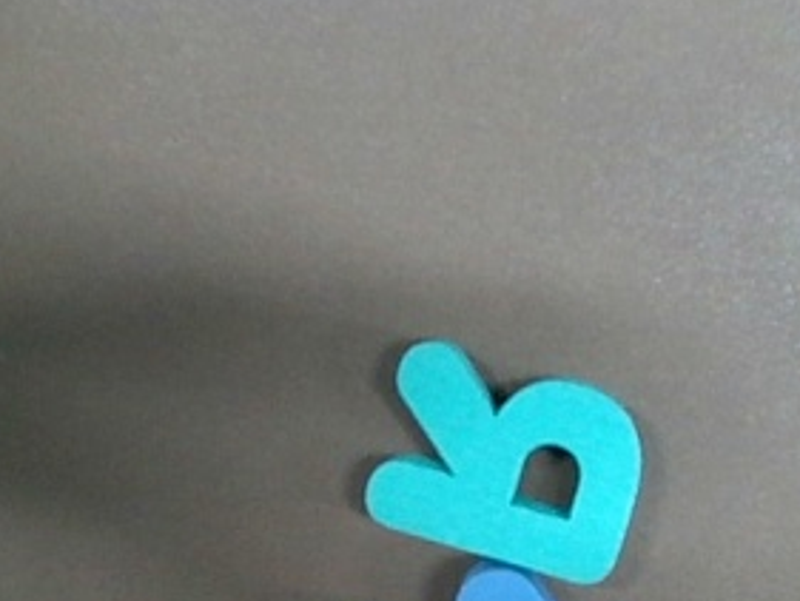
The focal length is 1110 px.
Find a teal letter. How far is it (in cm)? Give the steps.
Pixel: (462, 502)
Edge pixels: (431, 439), (636, 500)
Size in pixels = √((636 - 431)² + (500 - 439)²) = 214 px
Physical size ≈ 2.8 cm
Depth = focal length × physical size / size in pixels = 1110 × 2.8 / 214 = 14.5 cm
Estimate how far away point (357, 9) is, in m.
0.146
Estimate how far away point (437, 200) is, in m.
0.148
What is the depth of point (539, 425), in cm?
14.3
